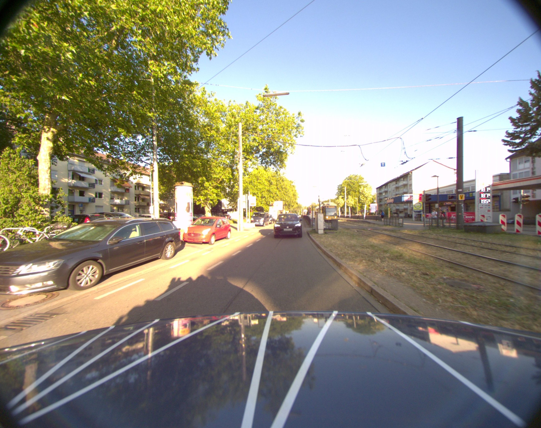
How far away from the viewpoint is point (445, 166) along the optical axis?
59.6 metres

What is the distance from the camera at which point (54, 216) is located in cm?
914

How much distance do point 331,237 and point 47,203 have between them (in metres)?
14.5

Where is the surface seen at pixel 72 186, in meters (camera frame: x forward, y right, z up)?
(33.34, -34.85, 5.23)

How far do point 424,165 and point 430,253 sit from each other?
232 feet

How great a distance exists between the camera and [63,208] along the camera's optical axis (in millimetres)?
9675

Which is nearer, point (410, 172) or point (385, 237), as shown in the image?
point (385, 237)

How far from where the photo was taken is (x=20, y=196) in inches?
329

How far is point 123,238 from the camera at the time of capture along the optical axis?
19.3ft

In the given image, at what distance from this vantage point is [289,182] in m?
59.6

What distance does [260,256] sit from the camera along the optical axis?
7722 mm

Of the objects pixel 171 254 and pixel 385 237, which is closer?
pixel 171 254

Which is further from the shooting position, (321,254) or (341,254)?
(321,254)

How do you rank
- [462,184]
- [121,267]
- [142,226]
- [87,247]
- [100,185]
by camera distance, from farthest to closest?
1. [462,184]
2. [100,185]
3. [142,226]
4. [121,267]
5. [87,247]

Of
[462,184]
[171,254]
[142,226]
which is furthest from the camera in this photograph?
[462,184]

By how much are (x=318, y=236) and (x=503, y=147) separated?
32.9 ft

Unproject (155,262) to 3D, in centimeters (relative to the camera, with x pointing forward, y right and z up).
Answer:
(679, -414, -166)

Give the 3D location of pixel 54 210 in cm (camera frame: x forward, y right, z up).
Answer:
(947, -1080, 28)

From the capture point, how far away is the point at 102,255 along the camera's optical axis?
4.47 meters

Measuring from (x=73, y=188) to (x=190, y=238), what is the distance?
4030 cm

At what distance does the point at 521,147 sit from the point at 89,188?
54339 millimetres

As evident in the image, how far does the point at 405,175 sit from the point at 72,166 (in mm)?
89854

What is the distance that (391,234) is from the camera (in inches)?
549
